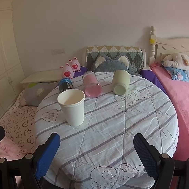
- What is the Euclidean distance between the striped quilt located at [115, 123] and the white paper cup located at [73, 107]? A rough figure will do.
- 14 cm.
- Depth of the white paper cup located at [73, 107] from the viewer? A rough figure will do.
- 26 cm.
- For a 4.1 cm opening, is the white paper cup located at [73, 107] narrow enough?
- No.
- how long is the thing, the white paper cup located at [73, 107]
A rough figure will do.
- 11 cm.
